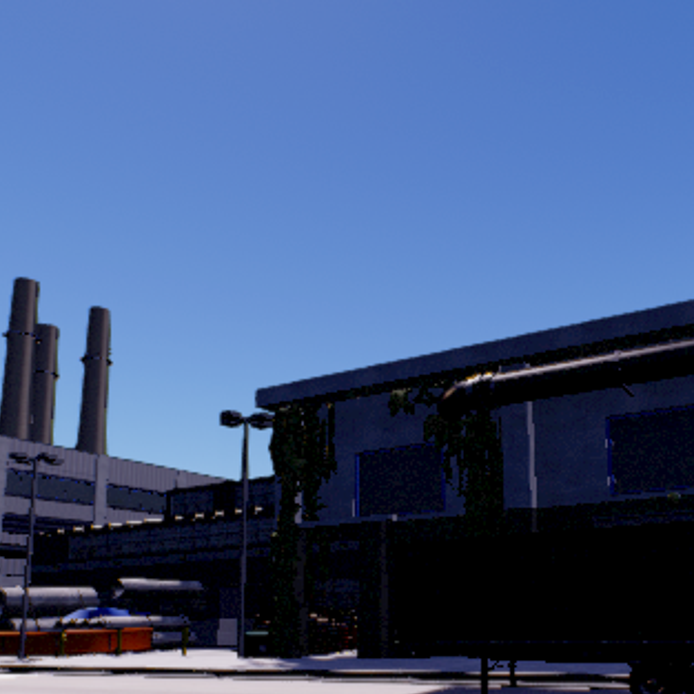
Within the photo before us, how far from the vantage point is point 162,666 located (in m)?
24.6

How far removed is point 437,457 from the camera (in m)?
25.5

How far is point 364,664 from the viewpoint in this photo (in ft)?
71.5

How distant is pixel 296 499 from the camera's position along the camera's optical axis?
28234mm

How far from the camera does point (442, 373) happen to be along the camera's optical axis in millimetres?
25270

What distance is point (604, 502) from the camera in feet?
69.4

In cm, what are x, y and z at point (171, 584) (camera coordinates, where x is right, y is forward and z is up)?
(-977, 4127, -1377)

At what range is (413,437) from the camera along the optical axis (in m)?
26.3

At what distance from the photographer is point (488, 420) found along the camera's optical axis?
24446 mm

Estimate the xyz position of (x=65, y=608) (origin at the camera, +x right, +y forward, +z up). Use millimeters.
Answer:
(-16287, 43549, -15756)

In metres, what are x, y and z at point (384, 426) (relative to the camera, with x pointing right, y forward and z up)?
(1.57, 27.18, -3.15)

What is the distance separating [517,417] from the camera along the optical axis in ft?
76.7

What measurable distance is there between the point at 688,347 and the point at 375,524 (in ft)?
41.2
